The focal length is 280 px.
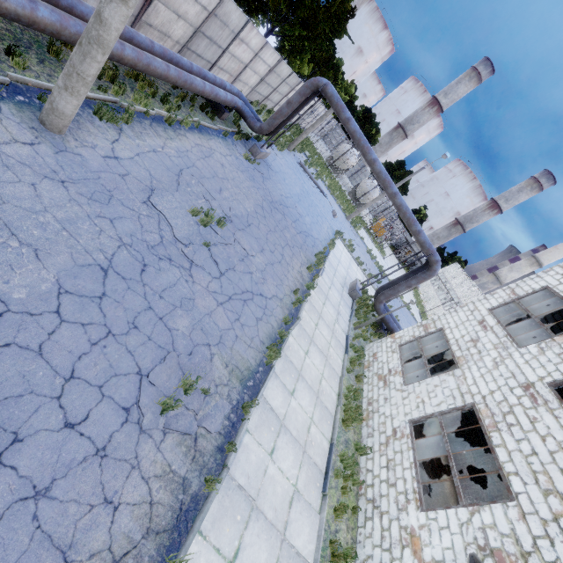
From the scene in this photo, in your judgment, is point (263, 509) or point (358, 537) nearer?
point (263, 509)

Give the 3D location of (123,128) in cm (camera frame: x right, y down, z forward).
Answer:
(-464, -448, 827)

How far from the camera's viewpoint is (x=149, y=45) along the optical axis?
9602 mm

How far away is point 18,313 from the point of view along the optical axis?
4191mm

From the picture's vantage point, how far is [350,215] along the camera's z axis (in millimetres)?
30141

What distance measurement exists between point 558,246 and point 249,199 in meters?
58.4

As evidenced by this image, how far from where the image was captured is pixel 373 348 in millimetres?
14586

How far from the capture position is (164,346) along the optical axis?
581 centimetres

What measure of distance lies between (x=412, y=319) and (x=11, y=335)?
33.4 m

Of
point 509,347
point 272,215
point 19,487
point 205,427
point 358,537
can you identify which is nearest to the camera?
point 19,487

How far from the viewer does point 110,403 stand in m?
4.55

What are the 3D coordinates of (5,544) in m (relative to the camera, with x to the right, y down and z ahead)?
(-3.04, 2.90, 3.10)

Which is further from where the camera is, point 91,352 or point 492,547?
point 492,547

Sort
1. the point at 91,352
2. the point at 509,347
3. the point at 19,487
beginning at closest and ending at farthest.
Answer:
the point at 19,487
the point at 91,352
the point at 509,347

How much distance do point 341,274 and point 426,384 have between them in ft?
30.5

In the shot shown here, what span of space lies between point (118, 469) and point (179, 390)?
159 centimetres

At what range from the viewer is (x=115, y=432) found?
4414 mm

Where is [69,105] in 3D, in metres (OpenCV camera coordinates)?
(-4.44, -3.70, 5.91)

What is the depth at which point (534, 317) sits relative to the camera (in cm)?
998

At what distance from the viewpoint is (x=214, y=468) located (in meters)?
5.37

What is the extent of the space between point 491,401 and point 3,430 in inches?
430

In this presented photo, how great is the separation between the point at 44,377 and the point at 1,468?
110 cm

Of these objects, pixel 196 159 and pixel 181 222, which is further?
pixel 196 159
